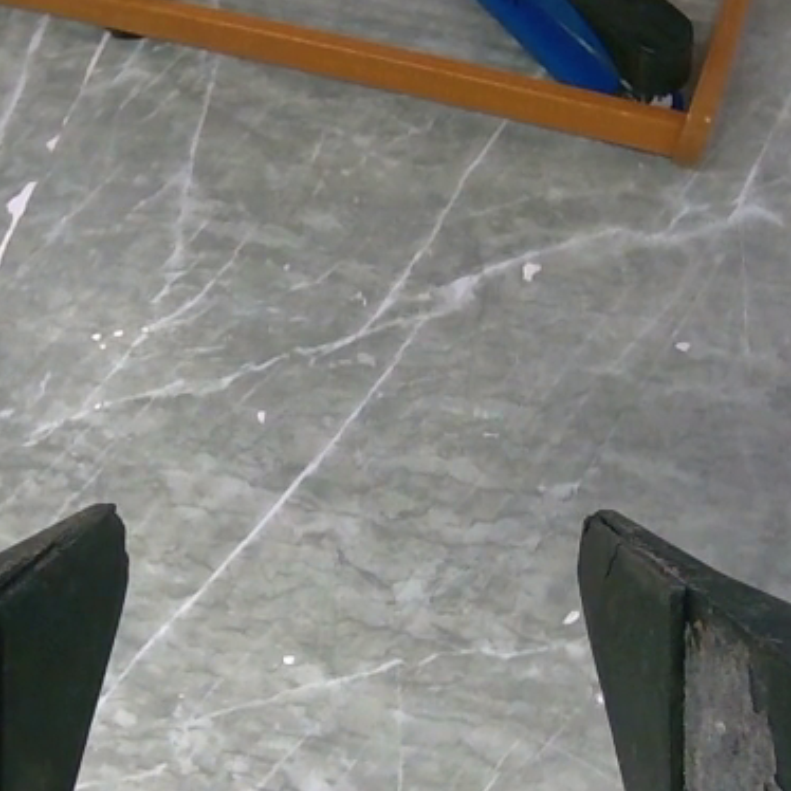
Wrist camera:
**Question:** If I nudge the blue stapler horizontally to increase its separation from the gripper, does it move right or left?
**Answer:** right

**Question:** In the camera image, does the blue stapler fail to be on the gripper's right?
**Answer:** no

